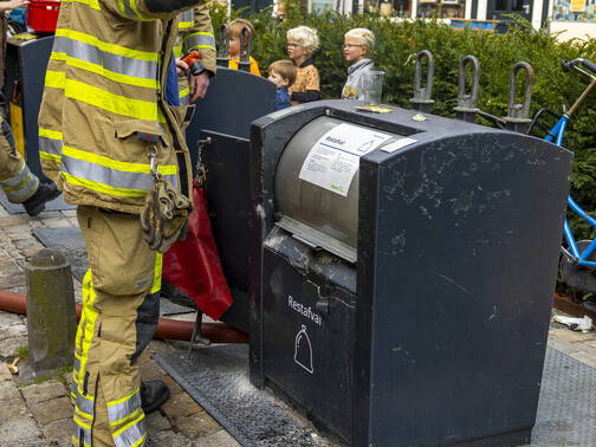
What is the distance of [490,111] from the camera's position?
6.11 metres

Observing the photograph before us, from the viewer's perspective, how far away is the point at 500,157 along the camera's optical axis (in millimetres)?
3319

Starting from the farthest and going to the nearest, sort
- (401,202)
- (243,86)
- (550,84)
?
(550,84), (243,86), (401,202)

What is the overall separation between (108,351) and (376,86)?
5.06ft

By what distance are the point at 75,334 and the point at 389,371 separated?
1718mm

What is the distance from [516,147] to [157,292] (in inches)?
58.4

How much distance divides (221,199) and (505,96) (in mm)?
2466

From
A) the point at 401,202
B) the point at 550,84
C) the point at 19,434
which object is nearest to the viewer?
the point at 401,202

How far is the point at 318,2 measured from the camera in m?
22.8

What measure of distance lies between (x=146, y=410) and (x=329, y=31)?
5.58 metres

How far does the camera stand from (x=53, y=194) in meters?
6.75

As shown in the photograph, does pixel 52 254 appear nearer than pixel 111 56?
No

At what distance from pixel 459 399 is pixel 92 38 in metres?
1.78

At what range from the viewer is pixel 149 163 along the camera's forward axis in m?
3.36

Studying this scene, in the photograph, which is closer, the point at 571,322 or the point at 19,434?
the point at 19,434

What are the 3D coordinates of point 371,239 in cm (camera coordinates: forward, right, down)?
(316, 24, 5)

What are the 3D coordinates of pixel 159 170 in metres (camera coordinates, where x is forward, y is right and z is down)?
(3.39, -0.48, -0.18)

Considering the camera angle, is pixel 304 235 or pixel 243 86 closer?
pixel 304 235

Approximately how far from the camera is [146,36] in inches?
129

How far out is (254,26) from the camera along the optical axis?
970cm

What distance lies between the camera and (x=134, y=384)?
3.49 meters

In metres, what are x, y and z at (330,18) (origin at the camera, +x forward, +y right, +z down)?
(9.43, 0.31, -1.98)

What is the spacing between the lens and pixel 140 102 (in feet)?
10.9
